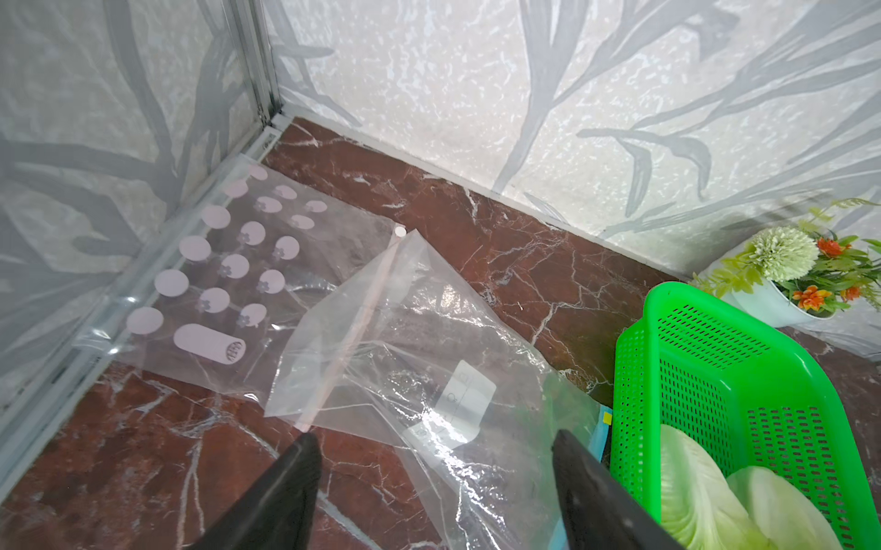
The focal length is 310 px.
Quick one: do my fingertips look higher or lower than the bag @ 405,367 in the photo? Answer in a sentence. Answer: In the photo, the fingertips appear lower than the bag @ 405,367.
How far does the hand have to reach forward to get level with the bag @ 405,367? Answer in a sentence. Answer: To be level with the bag @ 405,367, the gripper must still advance 20.8 cm.
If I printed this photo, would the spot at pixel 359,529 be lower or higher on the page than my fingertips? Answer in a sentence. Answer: In the photo, the spot at pixel 359,529 appears lower than the fingertips.
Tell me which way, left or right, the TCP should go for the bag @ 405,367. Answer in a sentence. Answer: To line up with the bag @ 405,367, the gripper must shift left.
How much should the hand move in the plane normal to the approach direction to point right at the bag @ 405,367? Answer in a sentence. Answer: The sideways and vertical offset from the gripper's axis to the bag @ 405,367 is 3.8 cm to the left and 16.2 cm down.
